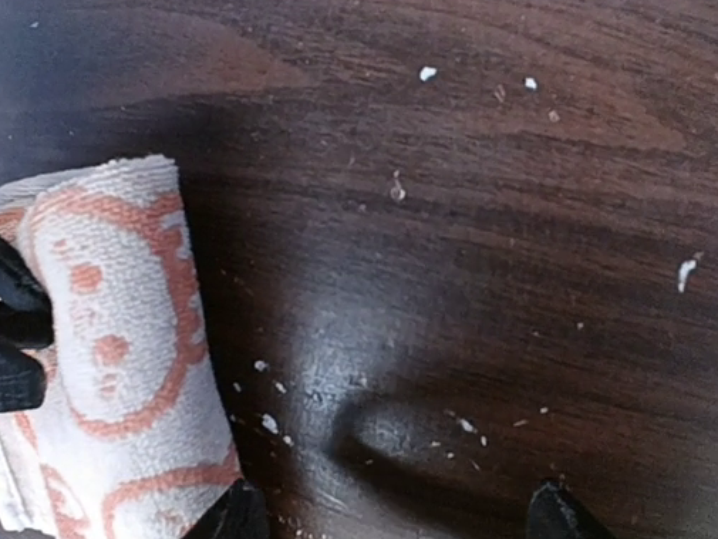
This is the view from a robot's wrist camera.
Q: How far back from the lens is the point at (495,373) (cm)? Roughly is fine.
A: ~10cm
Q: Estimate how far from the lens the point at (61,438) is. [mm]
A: ~97mm
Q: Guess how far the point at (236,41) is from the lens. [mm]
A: ~110mm
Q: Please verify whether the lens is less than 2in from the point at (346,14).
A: no
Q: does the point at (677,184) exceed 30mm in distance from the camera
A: yes
